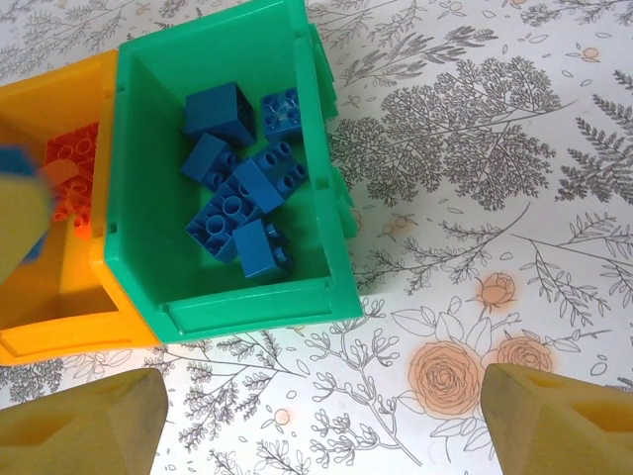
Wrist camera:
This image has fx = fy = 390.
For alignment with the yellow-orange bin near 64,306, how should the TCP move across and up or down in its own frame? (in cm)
left 19.0 cm; down 9.5 cm
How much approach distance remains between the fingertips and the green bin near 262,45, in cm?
19.5 cm
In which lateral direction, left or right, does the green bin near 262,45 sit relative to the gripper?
left
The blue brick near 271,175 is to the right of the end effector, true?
no
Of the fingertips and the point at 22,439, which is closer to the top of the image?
the fingertips
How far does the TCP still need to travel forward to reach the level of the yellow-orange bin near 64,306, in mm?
168 mm
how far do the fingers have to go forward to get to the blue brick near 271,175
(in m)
0.146 m
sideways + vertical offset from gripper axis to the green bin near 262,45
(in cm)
left 3.5 cm; up 7.9 cm
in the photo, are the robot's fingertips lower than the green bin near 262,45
yes
